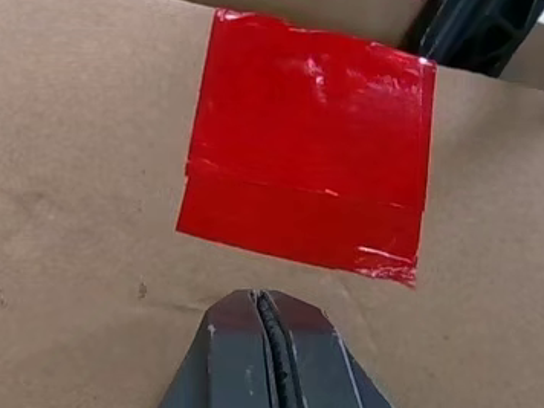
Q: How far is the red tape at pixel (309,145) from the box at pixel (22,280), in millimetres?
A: approx. 57 mm
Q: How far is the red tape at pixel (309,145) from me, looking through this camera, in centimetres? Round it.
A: approx. 11 cm
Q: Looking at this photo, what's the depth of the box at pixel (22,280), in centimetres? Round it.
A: approx. 10 cm
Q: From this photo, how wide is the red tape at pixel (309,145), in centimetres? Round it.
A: approx. 4 cm
